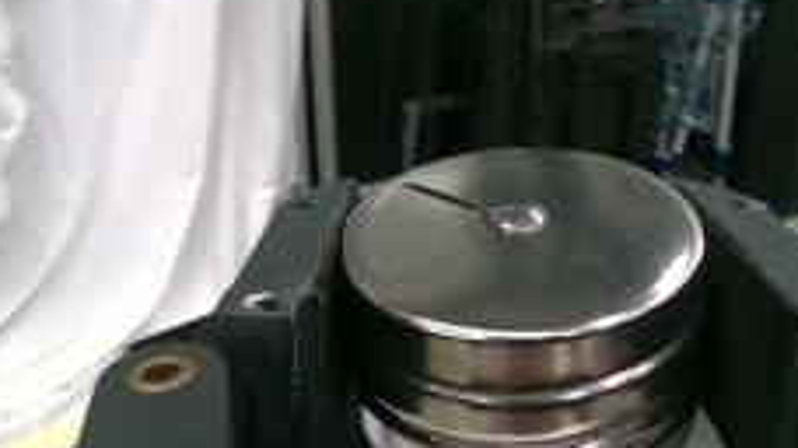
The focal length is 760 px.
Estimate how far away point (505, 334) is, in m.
0.07
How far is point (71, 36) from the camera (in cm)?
156.9
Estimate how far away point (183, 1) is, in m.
1.64
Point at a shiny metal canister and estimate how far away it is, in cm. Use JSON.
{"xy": [526, 358], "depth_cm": 7.0}
